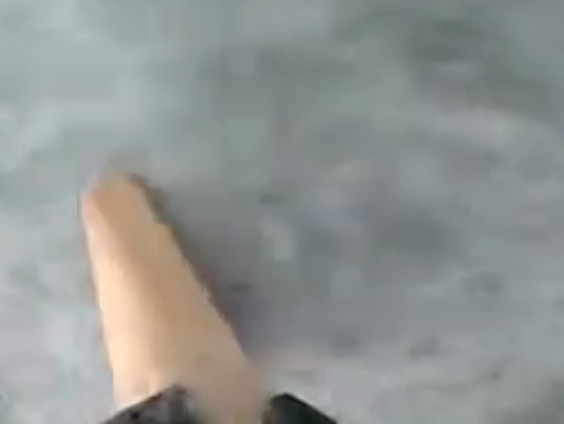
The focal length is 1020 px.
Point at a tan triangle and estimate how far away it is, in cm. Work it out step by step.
Position in the image: (164, 334)
Opposite edges: (108, 347), (204, 288)
Apparent size = sqrt((204 - 108)^2 + (347 - 288)^2) = 113 px
Real size: about 1.5 cm
Distance from the camera = focal length * real size / apparent size = 1020 * 1.5 / 113 = 13.5 cm
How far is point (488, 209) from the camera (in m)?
0.12
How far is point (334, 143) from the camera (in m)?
0.12
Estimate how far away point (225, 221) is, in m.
0.13
